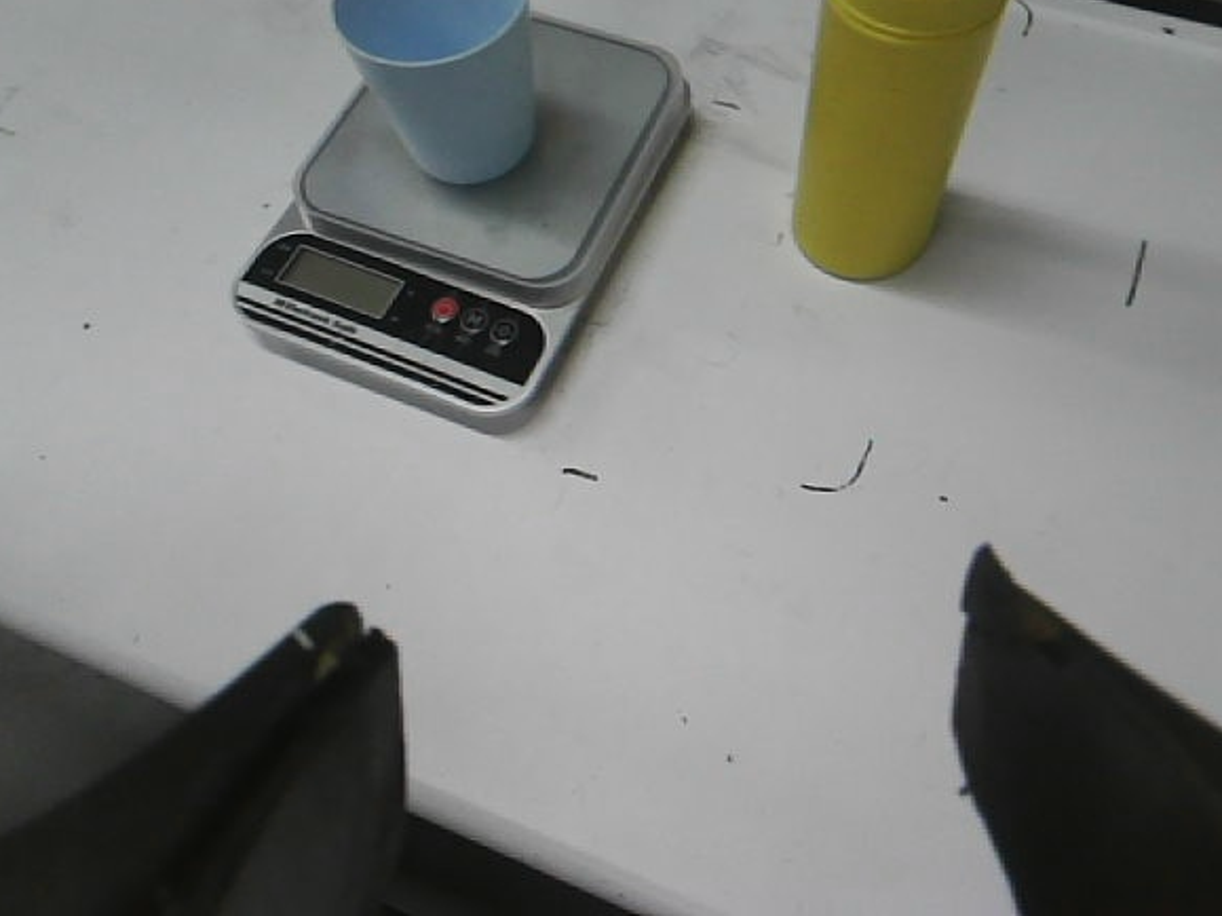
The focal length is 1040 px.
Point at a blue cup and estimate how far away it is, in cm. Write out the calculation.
Location: (433, 3)
Endpoints: (356, 62), (531, 50)
Apparent span = √((531 - 356)² + (62 - 50)²) = 175 px
True span ≈ 6.7 cm
Depth = focal length · true span / apparent span = 1040 · 6.7 / 175 = 39.8 cm
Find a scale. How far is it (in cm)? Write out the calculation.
Location: (437, 294)
Endpoints: (332, 127), (605, 274)
Apparent span = √((605 - 332)² + (274 - 127)²) = 310 px
True span ≈ 14.6 cm
Depth = focal length · true span / apparent span = 1040 · 14.6 / 310 = 49.0 cm
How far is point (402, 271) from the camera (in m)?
0.458
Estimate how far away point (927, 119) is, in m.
0.380
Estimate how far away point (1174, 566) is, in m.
0.403
